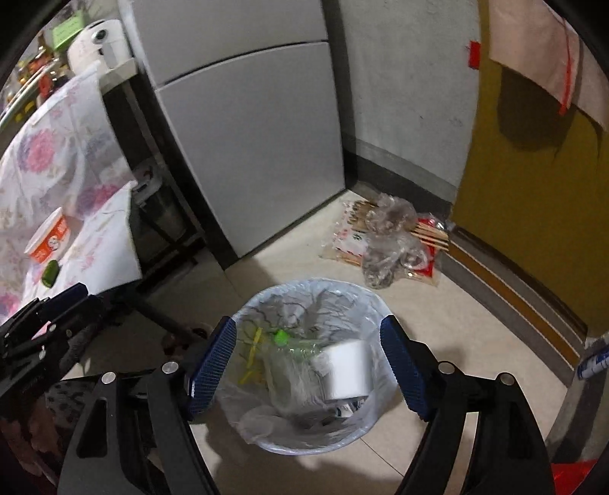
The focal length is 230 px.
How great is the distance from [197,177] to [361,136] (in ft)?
1.982

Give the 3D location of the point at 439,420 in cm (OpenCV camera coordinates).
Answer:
(3.5, 4.3, 4.4)

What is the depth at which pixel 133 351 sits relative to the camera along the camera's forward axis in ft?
1.892

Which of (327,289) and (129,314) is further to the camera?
(129,314)

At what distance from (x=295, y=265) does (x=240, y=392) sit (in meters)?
0.482

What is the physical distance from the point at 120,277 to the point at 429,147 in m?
0.792

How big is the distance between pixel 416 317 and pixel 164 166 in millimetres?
855

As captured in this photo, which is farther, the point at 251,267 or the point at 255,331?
the point at 251,267

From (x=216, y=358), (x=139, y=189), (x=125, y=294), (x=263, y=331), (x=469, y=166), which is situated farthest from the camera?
(x=139, y=189)

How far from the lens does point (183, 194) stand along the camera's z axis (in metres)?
0.672

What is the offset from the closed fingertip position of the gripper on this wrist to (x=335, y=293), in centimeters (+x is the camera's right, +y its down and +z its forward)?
(4.4, 1.7, 24.0)

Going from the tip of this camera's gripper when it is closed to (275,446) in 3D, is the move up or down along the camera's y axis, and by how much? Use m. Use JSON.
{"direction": "down", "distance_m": 0.200}

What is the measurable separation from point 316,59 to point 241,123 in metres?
0.300

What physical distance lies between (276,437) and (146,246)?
70.2 centimetres

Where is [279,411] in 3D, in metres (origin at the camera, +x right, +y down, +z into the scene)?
(-0.050, 0.276, 0.360)

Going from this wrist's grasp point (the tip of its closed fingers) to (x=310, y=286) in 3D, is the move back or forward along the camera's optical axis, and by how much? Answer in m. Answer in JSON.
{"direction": "forward", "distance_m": 0.249}

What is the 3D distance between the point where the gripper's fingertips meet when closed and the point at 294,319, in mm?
310

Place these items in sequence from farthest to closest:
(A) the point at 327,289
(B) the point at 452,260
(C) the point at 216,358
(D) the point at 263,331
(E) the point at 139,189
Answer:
(B) the point at 452,260
(E) the point at 139,189
(D) the point at 263,331
(A) the point at 327,289
(C) the point at 216,358

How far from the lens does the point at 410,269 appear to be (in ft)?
2.105

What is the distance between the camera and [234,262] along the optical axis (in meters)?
0.802

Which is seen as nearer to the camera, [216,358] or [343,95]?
[216,358]

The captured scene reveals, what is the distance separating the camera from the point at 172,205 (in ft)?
2.184

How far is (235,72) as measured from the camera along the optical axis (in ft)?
1.326

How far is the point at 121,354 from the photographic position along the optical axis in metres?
0.572

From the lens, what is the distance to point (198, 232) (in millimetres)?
784

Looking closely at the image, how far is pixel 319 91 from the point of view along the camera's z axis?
57.5 cm

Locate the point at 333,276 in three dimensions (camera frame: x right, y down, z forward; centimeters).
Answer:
(8.1, 5.1, 71.2)
